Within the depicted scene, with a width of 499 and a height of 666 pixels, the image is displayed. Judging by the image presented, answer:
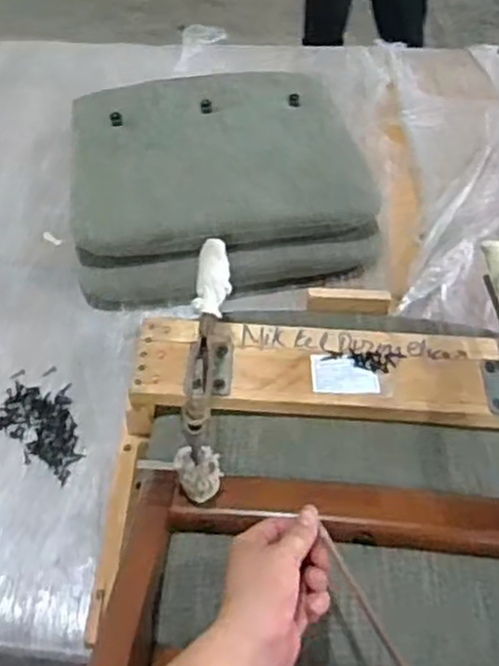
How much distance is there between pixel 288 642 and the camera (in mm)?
584

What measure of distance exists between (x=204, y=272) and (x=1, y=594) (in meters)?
0.391

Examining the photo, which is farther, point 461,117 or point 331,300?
point 461,117

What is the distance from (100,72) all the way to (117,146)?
1.330 ft

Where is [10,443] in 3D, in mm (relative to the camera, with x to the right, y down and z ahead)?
(-290, 124, 867)

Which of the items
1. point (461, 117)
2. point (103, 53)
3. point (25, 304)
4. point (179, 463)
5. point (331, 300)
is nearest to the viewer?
point (179, 463)

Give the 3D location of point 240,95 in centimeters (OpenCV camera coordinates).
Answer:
(-1.5, -40.3, 111.9)

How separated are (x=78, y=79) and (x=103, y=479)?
83.0 centimetres

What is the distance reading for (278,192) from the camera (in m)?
1.005

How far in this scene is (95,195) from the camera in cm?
99.9

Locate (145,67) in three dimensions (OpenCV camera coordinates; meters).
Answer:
(-0.221, -0.561, 1.377)

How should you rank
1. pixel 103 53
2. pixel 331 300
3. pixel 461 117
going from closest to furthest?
1. pixel 331 300
2. pixel 461 117
3. pixel 103 53

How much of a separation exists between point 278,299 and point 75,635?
19.03 inches

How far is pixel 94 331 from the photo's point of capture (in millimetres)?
979

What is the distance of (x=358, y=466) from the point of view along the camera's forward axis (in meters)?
0.819

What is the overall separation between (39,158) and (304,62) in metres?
0.630

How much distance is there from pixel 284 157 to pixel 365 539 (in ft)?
1.801

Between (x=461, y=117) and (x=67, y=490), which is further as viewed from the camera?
(x=461, y=117)

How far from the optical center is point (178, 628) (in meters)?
0.705

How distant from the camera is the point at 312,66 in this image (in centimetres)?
141.3

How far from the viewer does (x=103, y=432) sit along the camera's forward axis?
873 mm

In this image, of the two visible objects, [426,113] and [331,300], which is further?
[426,113]

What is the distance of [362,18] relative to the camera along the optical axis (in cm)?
180.7
